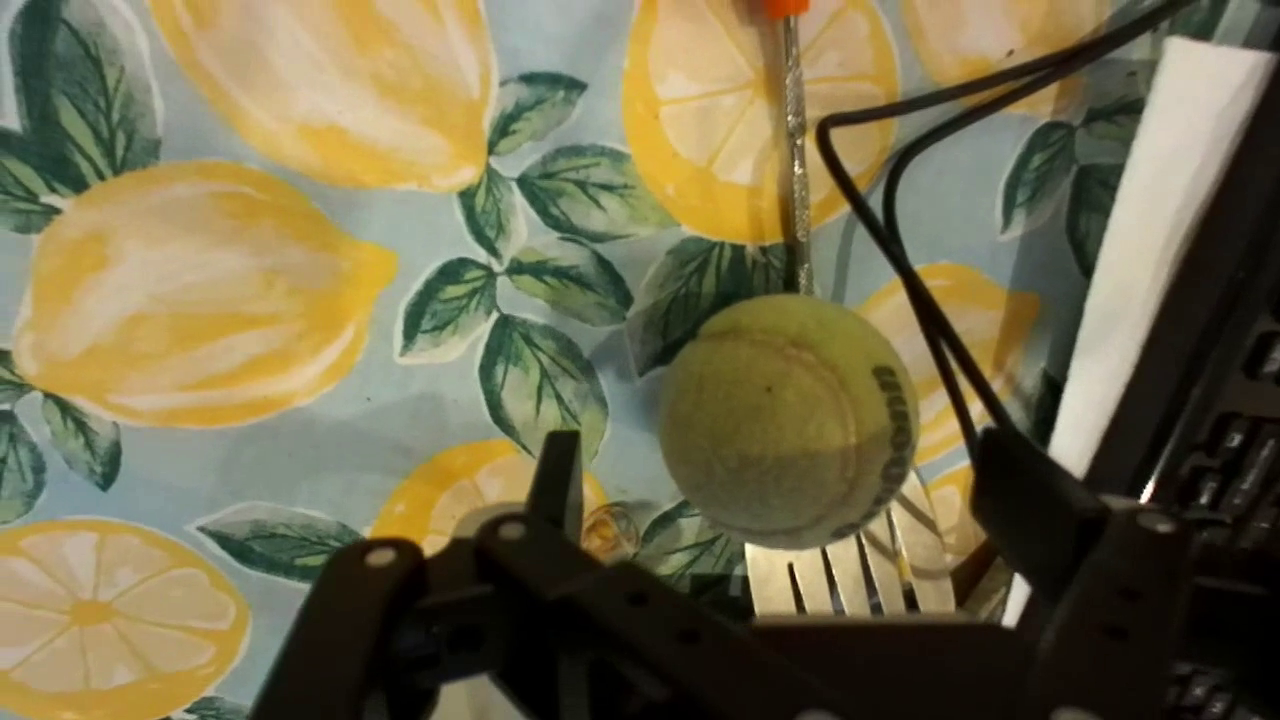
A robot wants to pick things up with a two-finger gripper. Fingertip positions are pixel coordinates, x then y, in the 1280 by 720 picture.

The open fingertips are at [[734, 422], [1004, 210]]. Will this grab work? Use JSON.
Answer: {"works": false, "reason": "finger_hits_object"}

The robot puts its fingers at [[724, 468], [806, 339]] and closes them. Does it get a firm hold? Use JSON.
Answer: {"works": false, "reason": "too_narrow"}

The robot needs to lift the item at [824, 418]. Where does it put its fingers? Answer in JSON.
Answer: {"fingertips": [[647, 512], [901, 299]]}

